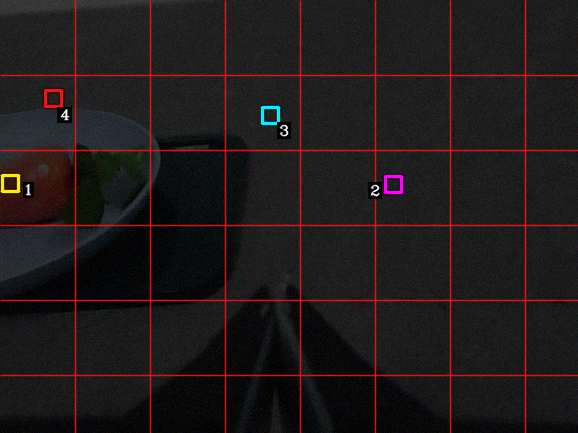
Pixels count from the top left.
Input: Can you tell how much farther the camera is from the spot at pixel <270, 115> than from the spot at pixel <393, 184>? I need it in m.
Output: 0.092
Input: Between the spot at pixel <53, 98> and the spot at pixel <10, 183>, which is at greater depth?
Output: spot at pixel <53, 98>
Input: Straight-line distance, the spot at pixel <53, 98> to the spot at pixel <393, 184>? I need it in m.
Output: 0.328
